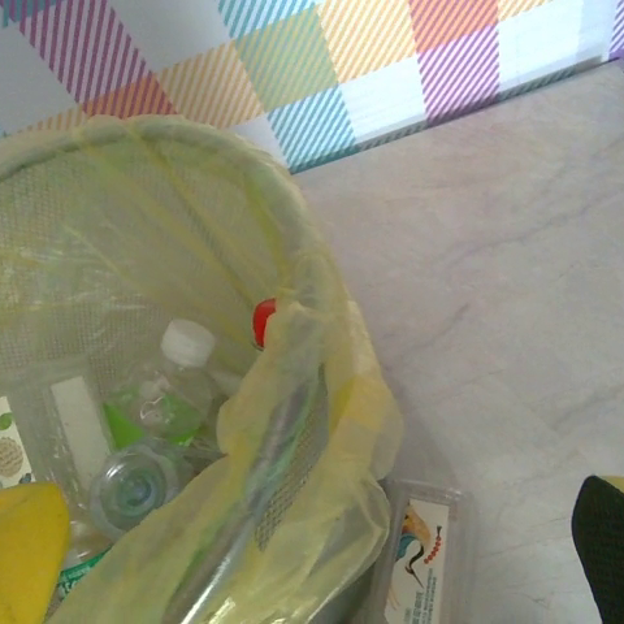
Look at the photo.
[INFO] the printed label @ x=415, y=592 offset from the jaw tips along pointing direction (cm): 13.1
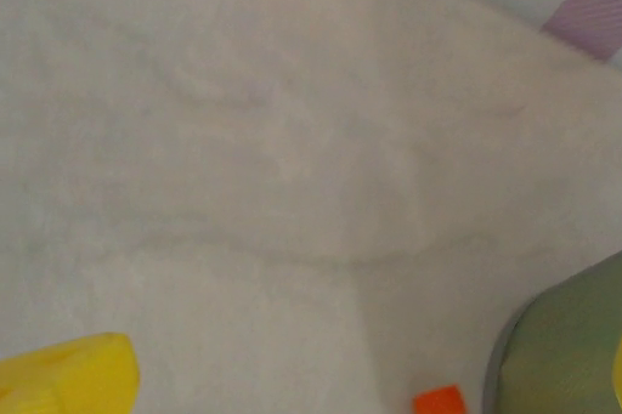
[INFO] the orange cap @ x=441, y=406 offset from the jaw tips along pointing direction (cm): 12.3
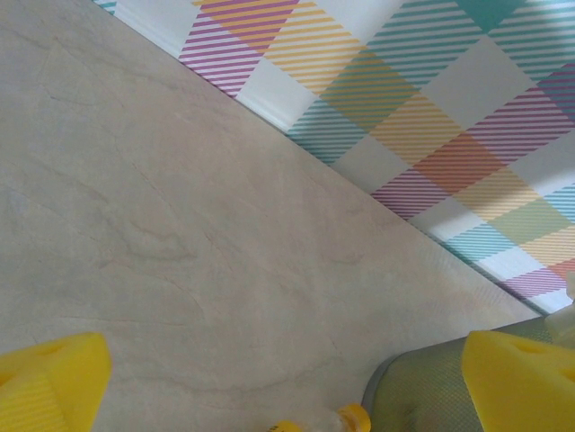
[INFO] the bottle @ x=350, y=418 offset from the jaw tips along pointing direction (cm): 14.8
